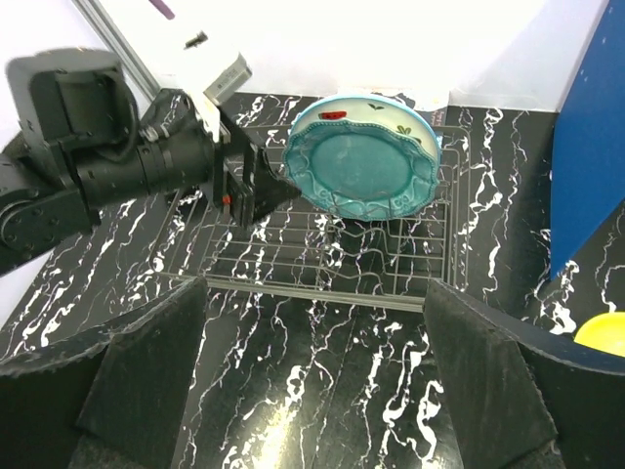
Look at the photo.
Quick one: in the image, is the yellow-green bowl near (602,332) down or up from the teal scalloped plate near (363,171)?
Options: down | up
down
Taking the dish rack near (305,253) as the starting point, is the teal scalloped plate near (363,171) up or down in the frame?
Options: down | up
up
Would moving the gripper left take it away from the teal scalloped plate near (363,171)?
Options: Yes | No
Yes
